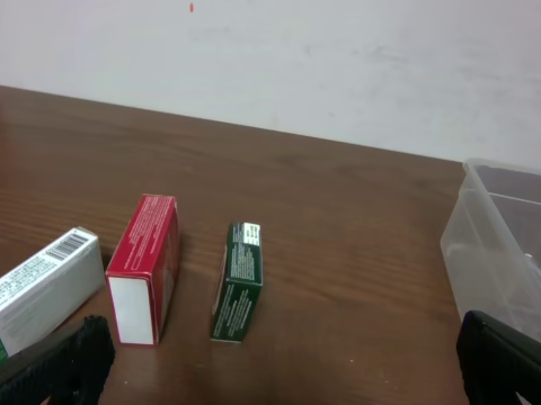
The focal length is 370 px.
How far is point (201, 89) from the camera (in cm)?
58.5
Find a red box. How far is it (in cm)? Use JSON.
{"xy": [142, 271], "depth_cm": 22.3}
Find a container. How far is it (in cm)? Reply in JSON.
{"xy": [538, 240], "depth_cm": 38.9}
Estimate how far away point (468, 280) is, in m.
0.318
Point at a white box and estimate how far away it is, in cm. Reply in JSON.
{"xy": [15, 313], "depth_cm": 22.1}
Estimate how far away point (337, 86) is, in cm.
55.5
